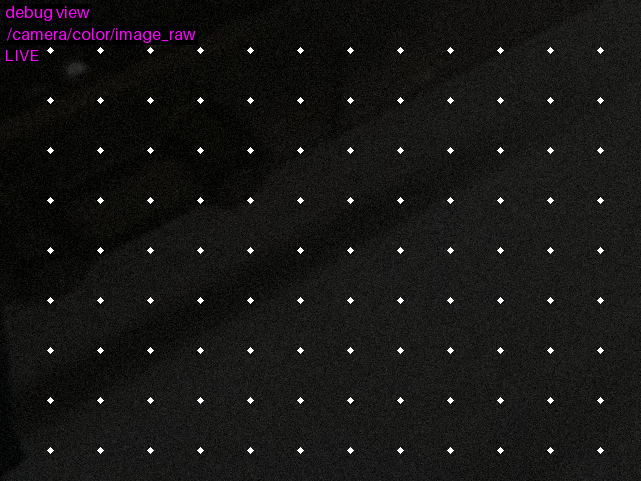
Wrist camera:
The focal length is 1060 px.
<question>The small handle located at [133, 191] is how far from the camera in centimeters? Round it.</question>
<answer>13</answer>
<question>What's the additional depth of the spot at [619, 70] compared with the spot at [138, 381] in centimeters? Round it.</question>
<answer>6</answer>
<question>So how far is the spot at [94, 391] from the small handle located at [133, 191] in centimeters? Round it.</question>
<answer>9</answer>
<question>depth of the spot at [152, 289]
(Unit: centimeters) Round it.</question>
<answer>23</answer>
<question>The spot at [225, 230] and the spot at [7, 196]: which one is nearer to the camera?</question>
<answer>spot at [7, 196]</answer>
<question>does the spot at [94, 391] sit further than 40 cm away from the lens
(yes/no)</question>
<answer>no</answer>
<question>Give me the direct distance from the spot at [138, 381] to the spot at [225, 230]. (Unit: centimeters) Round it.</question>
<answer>4</answer>
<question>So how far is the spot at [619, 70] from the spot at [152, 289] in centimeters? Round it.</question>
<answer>13</answer>
